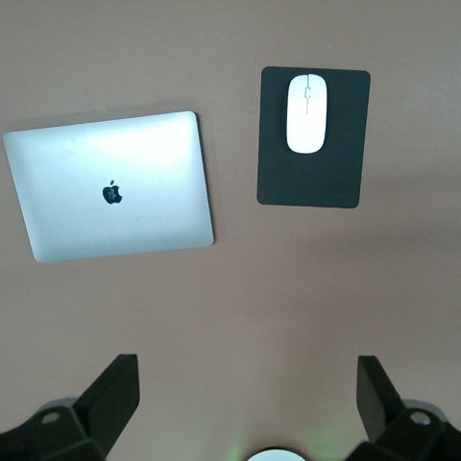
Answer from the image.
[request] Looking at the picture, what's the actual width of the mouse located at (307,95) in mm?
[reply] 57 mm.
[request] Width of the silver laptop located at (110,187) please. Give it in mm.
[reply] 211 mm.
[request] Please tell me how long the mouse located at (307,95) is. Give it in mm.
[reply] 113 mm.
[request] I'm curious how long the silver laptop located at (110,187) is. Give it in mm.
[reply] 305 mm.
